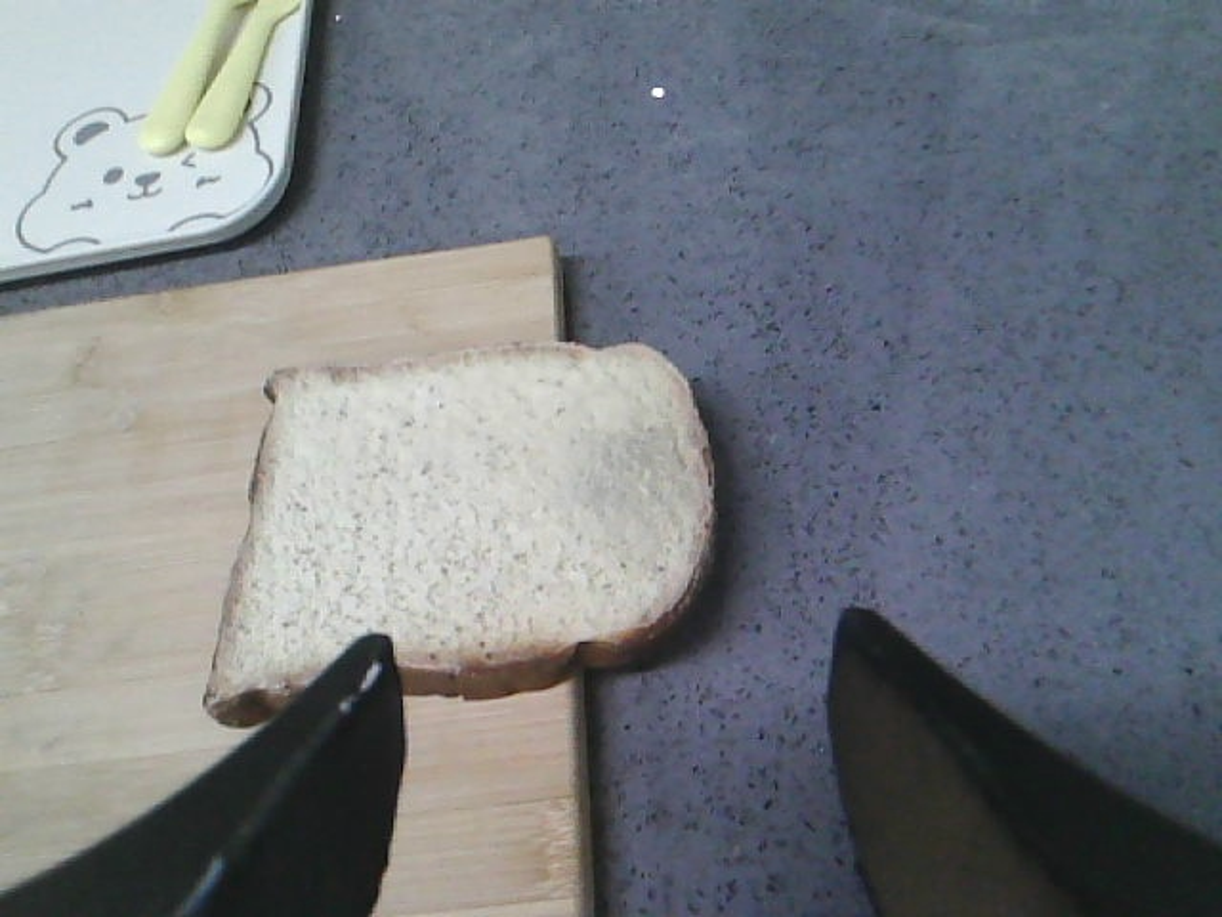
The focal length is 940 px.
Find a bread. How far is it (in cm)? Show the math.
Location: (499, 507)
Edge pixels: (242, 549), (711, 499)
Apparent size = √((711 − 242)² + (549 − 499)²) = 472 px
Real size ≈ 13.6 cm
Distance from the camera = focal length × real size ÷ apparent size = 940 × 13.6 ÷ 472 = 27.1 cm
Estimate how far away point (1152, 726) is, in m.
0.244
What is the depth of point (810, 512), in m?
0.291
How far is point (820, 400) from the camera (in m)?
0.313
